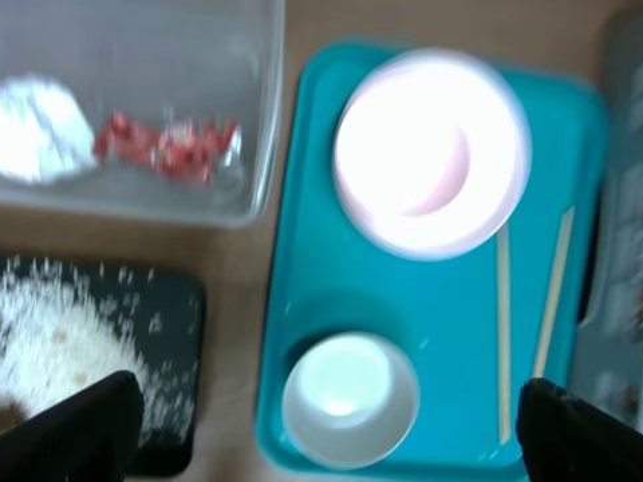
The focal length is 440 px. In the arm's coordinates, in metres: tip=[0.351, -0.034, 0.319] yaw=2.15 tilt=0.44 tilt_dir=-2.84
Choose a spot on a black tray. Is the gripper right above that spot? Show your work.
Black tray: pixel (172, 293)
Spot straight below the gripper: (287, 266)
Error right in the image ≈ -0.107 m
Error up in the image ≈ -0.026 m
Image right, in the arm's axes = (cos(yaw), sin(yaw)) = (cos(2.15), sin(2.15)) = (-0.547, 0.837)
Image up, in the arm's axes = (-sin(yaw), cos(yaw)) = (-0.837, -0.547)
Move = error right · image right + error up · image up = -0.107 · (-0.547, 0.837) + (-0.026) · (-0.837, -0.547) = (0.080, -0.075) m
Target = tip + move = (0.351, -0.034) + (0.080, -0.075) = (0.431, -0.109) m
Distance to move = √(0.080² + (-0.075)²) = 0.110 m
Lined up (within 0.02 m)? 0.110 ≥ 0.02, so no
